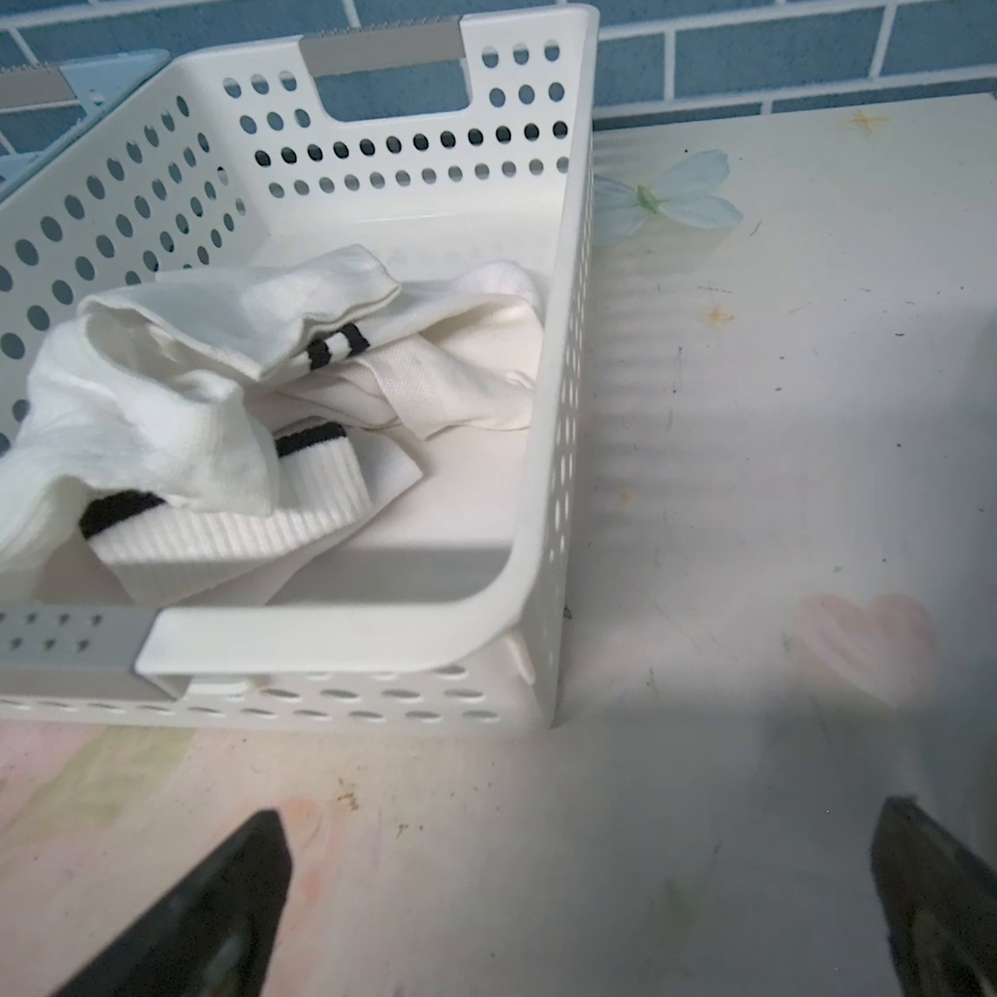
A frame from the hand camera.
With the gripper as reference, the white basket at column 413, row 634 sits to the left.
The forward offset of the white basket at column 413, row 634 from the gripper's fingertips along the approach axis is 0.012 m.
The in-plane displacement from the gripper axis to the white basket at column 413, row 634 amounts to 0.025 m left and 0.026 m up.
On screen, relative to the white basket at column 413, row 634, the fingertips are lower.
